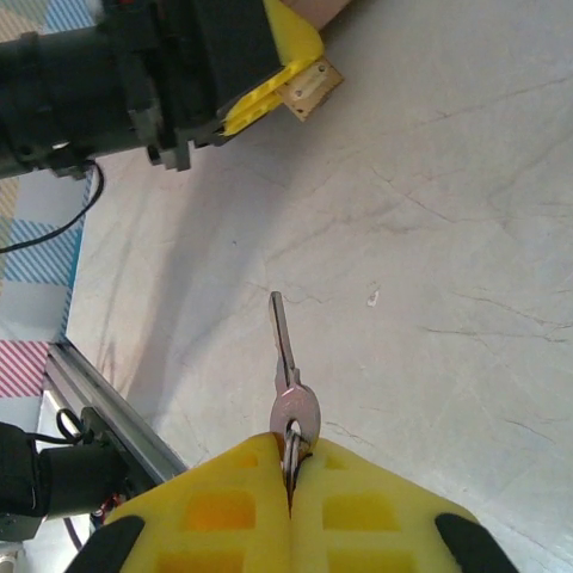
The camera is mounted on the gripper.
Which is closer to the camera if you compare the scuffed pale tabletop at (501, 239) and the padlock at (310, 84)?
scuffed pale tabletop

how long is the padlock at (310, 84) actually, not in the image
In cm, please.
3

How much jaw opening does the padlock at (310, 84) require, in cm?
2

